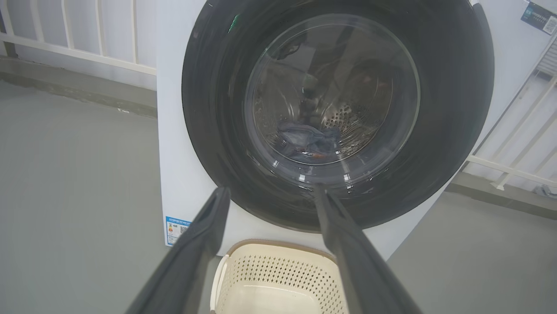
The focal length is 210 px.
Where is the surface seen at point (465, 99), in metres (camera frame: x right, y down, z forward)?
(0.265, -0.075, 0.292)

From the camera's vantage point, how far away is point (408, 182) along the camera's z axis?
14.70 inches

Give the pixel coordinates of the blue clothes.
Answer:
(311, 144)

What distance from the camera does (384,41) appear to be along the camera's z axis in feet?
1.022

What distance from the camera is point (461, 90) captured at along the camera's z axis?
290mm

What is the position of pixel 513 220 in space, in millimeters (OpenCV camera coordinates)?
(1281, 370, 1090)

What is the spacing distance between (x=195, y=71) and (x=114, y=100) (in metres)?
1.051

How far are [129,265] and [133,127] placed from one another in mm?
753

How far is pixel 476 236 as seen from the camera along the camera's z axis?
36.04 inches

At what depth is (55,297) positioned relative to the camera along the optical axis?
0.404 meters

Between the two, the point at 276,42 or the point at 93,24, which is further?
the point at 93,24

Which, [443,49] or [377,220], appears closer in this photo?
[443,49]

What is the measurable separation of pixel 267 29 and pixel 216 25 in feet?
0.236

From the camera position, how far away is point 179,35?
1.019ft

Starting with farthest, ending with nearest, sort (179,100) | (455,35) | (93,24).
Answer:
(93,24) > (179,100) > (455,35)

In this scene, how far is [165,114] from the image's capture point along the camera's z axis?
1.240 feet

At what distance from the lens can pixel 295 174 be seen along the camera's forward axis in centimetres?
42.1

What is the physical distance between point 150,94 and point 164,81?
3.054ft
